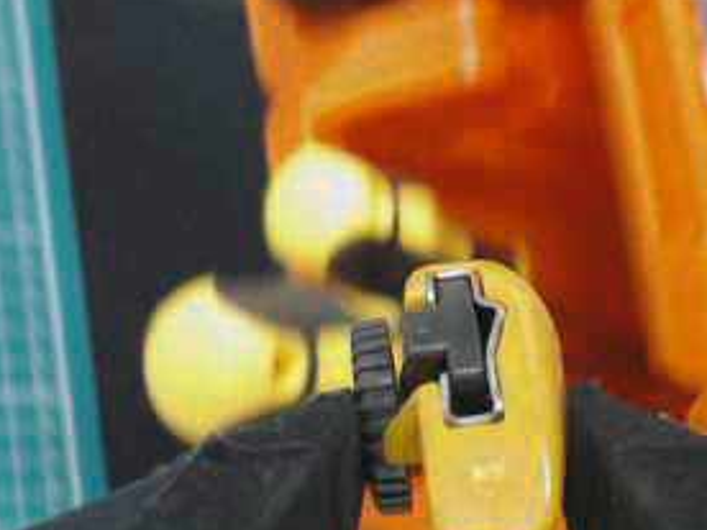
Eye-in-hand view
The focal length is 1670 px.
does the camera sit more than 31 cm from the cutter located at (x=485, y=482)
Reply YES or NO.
NO
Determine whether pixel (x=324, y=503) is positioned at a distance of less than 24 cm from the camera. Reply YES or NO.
YES
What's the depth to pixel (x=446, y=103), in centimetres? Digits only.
36.4
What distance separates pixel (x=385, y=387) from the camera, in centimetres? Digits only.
14.5
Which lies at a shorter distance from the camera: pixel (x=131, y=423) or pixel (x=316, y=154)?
pixel (x=316, y=154)
